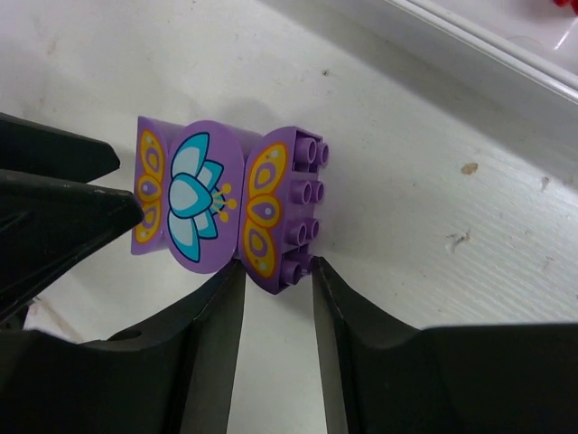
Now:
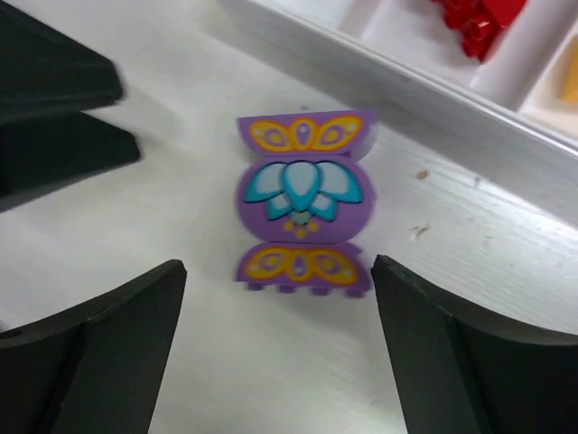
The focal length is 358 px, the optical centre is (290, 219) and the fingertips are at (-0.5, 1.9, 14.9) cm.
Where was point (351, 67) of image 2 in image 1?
[399, 25]
